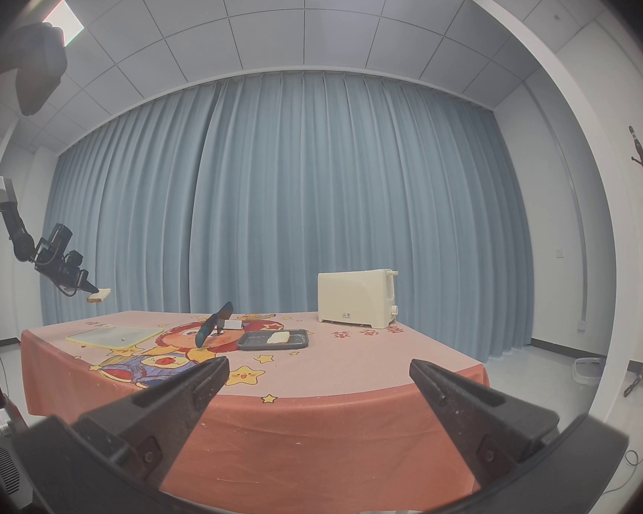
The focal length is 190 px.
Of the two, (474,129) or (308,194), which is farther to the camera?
(474,129)

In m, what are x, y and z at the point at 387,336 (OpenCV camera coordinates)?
(0.154, 0.186, 0.419)

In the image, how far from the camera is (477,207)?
140.7 cm

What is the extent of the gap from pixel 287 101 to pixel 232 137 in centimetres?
58.9

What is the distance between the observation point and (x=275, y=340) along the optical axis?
0.396 meters

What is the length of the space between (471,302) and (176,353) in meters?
1.865

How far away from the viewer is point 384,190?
1.369 meters

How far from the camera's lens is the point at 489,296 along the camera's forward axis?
4.458 feet

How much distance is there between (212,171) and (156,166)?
0.605 metres

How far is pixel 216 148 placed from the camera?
4.355 feet

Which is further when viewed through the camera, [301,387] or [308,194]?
[308,194]

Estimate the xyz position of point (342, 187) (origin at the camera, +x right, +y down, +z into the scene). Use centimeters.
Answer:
(15.4, -50.4, 136.1)

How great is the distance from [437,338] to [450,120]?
205.3cm

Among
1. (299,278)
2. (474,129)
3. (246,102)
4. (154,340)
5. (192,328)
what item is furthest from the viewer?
(474,129)

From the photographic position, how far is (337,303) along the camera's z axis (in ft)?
1.854

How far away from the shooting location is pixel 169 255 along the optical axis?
1.218 metres

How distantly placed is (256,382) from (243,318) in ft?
1.577

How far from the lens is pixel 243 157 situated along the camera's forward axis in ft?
4.364

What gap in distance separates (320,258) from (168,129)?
1858mm

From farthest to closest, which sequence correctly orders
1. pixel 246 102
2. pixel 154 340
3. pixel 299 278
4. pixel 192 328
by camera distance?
1. pixel 246 102
2. pixel 299 278
3. pixel 192 328
4. pixel 154 340

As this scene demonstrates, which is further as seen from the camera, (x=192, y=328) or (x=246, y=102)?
(x=246, y=102)

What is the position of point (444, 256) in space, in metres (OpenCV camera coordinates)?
(0.960, -0.014, 1.365)

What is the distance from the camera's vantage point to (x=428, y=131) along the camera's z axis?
4.779 ft
